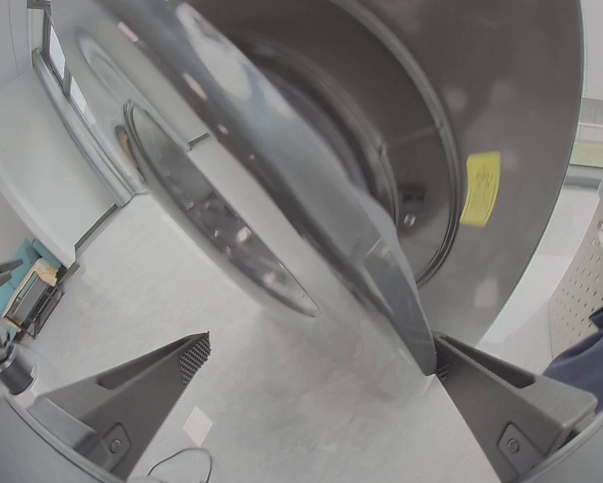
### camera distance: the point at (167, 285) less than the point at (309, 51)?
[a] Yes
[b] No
[b] No

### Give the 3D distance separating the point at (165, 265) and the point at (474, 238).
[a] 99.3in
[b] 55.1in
[b] 55.1in

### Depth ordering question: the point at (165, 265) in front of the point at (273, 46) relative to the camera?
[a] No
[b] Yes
[a] No

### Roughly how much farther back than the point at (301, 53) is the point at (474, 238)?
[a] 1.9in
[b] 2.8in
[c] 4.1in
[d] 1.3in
[d] 1.3in

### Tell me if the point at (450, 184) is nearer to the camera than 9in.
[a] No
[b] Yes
[b] Yes

